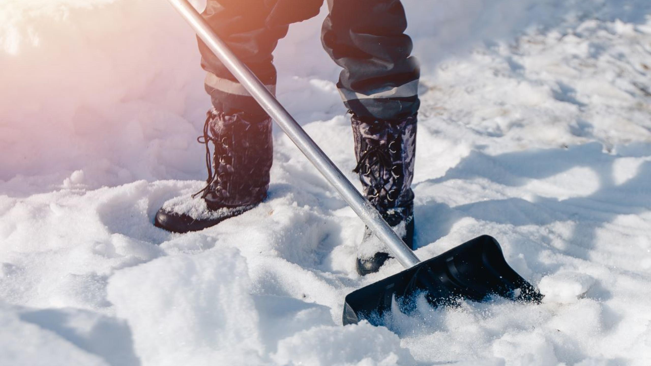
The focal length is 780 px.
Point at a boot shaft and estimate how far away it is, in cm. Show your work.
Pixel: (236, 159)
Edges: (235, 206), (239, 114)
Size in the image = √((239 − 235)² + (206 − 114)²) = 92 px
Physical size ≈ 24.5 cm
Depth = focal length × physical size ÷ size in the image = 780 × 24.5 ÷ 92 = 207.7 cm
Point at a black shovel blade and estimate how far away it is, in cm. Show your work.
Pixel: (443, 282)
Edges: (345, 303), (511, 268)
Size in the image = √((511 − 345)² + (303 − 268)²) = 170 px
Physical size ≈ 35.9 cm
Depth = focal length × physical size ÷ size in the image = 780 × 35.9 ÷ 170 = 164.7 cm
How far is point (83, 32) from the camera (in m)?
2.588
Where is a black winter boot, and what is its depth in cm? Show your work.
Pixel: (385, 181)
Edges: (376, 271), (388, 121)
Size in the image = √((388 − 376)² + (271 − 121)²) = 150 px
Physical size ≈ 36.7 cm
Depth = focal length × physical size ÷ size in the image = 780 × 36.7 ÷ 150 = 190.8 cm
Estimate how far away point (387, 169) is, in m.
1.891
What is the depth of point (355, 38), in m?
1.776
